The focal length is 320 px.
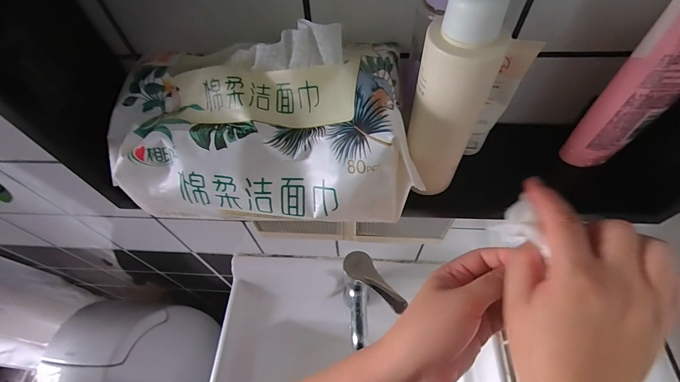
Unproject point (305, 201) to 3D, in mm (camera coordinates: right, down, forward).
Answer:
(-24, 7, 216)

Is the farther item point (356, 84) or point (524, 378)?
point (524, 378)

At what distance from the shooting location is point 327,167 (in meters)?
0.202

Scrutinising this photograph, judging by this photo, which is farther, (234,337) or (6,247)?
(6,247)

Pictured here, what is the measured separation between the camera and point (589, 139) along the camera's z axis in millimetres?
251

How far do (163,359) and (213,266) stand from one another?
28.8cm

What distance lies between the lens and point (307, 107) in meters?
0.210

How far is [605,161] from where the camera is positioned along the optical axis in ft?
0.875

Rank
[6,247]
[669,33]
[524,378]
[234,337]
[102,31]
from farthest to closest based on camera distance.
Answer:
[6,247]
[234,337]
[102,31]
[524,378]
[669,33]

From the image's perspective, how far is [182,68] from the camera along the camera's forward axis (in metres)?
0.213

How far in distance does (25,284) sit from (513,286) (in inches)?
44.27

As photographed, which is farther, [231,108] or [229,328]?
[229,328]

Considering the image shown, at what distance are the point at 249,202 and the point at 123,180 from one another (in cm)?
9.4

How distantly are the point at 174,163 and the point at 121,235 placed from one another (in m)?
0.839

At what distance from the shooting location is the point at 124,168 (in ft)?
0.712

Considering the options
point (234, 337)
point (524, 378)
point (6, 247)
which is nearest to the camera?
point (524, 378)

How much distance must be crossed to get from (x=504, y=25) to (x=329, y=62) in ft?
0.314

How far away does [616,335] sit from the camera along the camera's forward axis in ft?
0.650

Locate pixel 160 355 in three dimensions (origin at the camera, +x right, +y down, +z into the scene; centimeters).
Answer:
(-44.3, 40.5, 78.2)

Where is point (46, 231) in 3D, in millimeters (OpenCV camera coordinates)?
(-688, 96, 741)

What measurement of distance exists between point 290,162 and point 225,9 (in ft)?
1.121

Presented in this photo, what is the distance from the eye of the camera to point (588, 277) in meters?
0.206

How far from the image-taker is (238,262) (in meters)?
0.645
